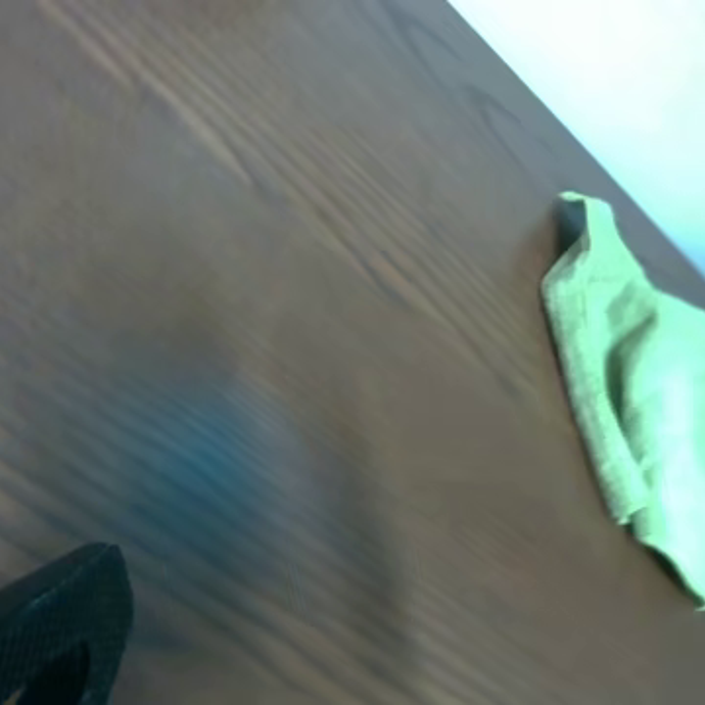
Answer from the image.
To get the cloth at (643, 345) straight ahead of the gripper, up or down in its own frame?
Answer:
down
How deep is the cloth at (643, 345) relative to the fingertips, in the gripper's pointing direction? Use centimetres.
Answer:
30.7 centimetres
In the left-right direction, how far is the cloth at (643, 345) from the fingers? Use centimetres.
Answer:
right: 14.9 centimetres
